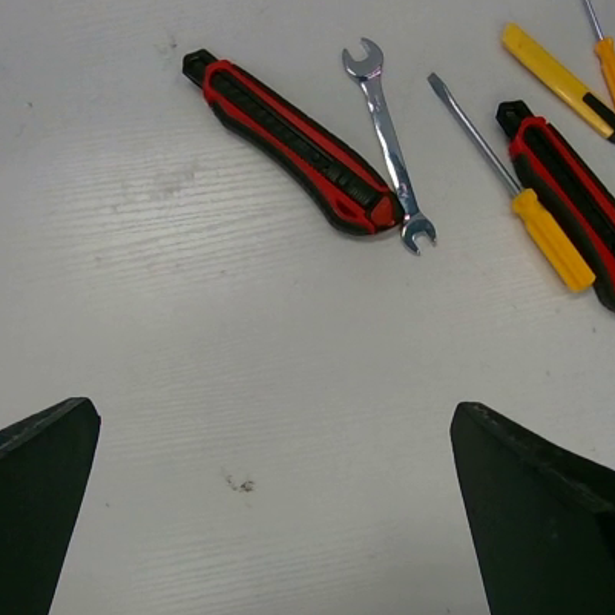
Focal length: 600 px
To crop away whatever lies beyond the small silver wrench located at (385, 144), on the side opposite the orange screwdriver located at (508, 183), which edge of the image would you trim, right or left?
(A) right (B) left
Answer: B
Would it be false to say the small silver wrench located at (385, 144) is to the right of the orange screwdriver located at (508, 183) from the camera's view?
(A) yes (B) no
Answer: A
